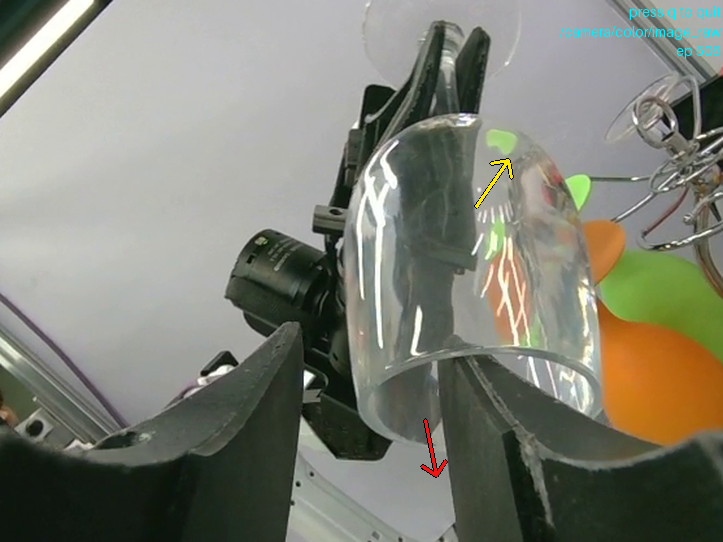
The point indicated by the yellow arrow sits 14.9 cm from the camera.
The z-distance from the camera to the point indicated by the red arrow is 88.1 cm.
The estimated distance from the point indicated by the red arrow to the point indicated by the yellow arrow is 81.6 cm.
